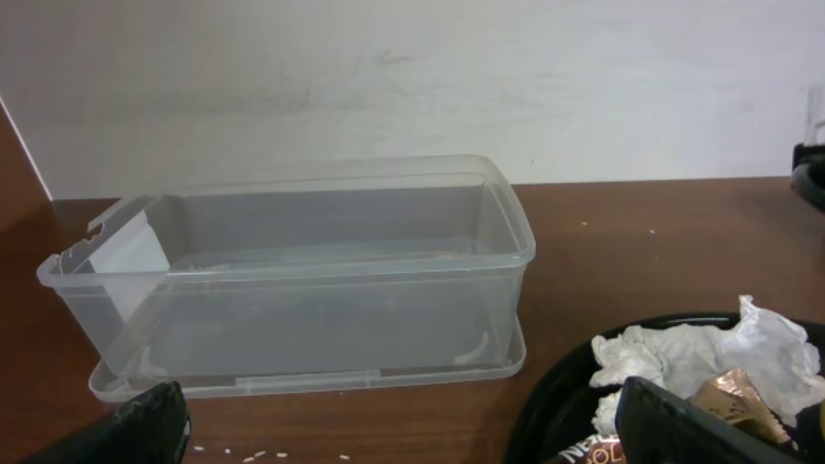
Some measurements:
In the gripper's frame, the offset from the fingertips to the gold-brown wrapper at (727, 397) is 19.0cm right, 12.1cm down and 12.2cm forward.
